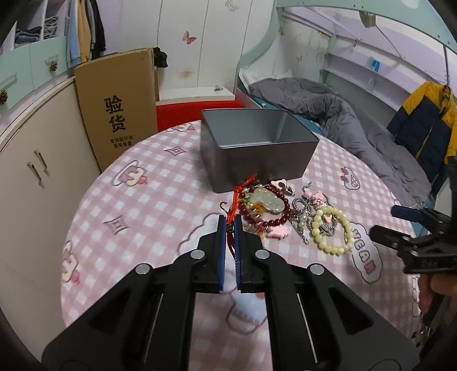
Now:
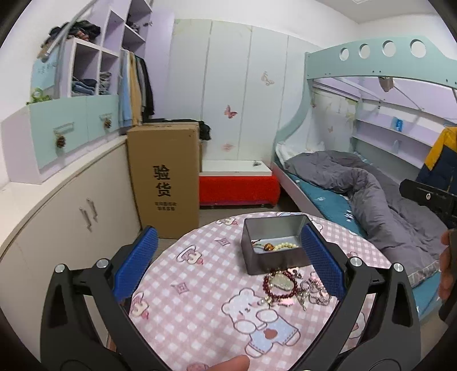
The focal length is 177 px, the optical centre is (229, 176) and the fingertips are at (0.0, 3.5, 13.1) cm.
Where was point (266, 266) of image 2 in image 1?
[239, 176]
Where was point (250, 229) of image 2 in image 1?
[209, 121]
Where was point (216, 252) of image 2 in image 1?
[166, 165]
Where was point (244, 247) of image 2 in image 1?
[203, 152]
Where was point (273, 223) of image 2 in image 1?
[242, 118]
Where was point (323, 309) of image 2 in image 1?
[330, 241]
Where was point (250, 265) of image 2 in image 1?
[214, 174]
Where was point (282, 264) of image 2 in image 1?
[262, 174]
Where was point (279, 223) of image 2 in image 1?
[250, 121]
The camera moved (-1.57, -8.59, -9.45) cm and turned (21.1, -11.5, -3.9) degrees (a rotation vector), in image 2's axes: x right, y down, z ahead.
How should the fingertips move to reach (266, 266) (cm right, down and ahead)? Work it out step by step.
In image 1: (239, 176)
Lens distortion: too large to triangulate
Depth ≈ 27.9 cm
Right of the camera ≈ 6.4 cm
Down from the camera ≈ 15.9 cm
Offset = (right, down, depth) − fingertips = (6.4, 15.9, 27.9) − (0.0, 3.5, 13.1) = (6.4, 12.4, 14.8) cm
Between the fingers? no
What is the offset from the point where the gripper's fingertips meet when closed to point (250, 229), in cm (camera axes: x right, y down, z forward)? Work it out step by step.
In image 1: (209, 121)
Lens distortion: too large to triangulate
Depth ≈ 35.5 cm
Right of the camera ≈ 4.2 cm
Down from the camera ≈ 11.0 cm
Offset = (right, down, depth) − fingertips = (4.2, 11.0, 35.5) − (0.0, 3.5, 13.1) = (4.2, 7.5, 22.4) cm
Between the fingers? no
